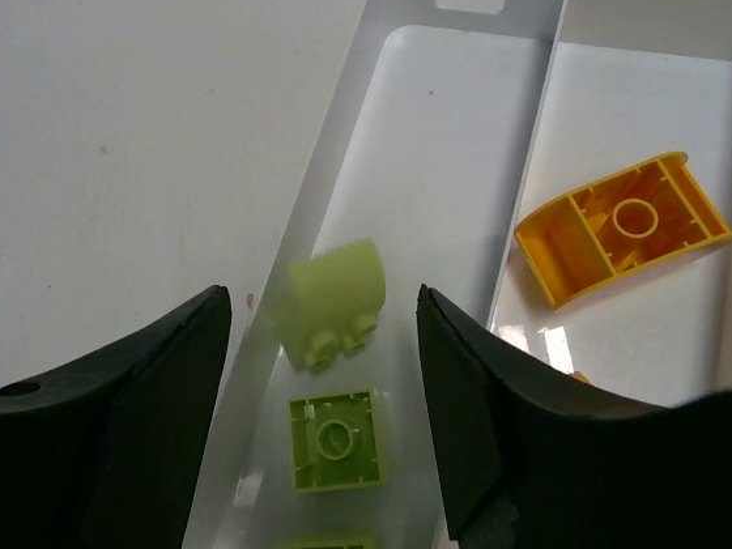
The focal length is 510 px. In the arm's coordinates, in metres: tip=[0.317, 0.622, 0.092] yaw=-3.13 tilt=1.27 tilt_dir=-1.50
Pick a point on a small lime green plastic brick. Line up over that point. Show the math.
Small lime green plastic brick: pixel (336, 430)
Spot straight below the gripper: (348, 329)
Error right in the picture ≈ -0.004 m
Error up in the picture ≈ -0.035 m
Picture right, in the arm's axes = (cos(yaw), sin(yaw)) = (cos(-3.13), sin(-3.13)) = (-1.000, -0.012)
Picture up, in the arm's axes = (-sin(yaw), cos(yaw)) = (0.012, -1.000)
Move = error right × picture right + error up × picture up = -0.004 × (-1.000, -0.012) + (-0.035) × (0.012, -1.000) = (0.004, 0.035) m
New position = tip + move = (0.317, 0.622) + (0.004, 0.035) = (0.321, 0.657) m
Length of the move = √(0.004² + 0.035²) = 0.035 m
Lined up to begin with (within 0.02 m)? 0.035 ≥ 0.02, so no
